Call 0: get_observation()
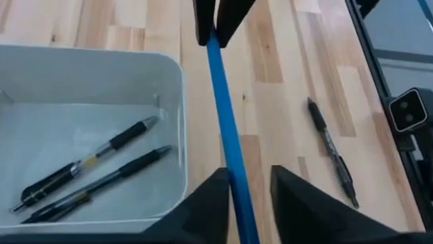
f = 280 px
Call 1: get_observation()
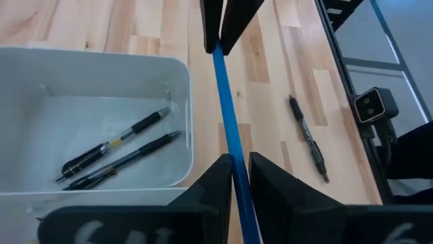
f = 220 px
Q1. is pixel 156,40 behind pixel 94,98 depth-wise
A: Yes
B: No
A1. A

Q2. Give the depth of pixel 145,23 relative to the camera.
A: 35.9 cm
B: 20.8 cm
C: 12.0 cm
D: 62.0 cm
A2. A

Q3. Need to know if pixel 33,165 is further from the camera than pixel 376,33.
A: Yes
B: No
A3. B

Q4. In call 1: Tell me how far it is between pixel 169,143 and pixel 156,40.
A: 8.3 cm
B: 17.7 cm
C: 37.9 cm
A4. B

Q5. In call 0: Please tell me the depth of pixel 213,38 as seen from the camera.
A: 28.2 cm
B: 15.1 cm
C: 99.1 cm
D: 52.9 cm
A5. B

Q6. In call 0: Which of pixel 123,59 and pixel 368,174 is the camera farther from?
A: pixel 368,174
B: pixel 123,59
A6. A

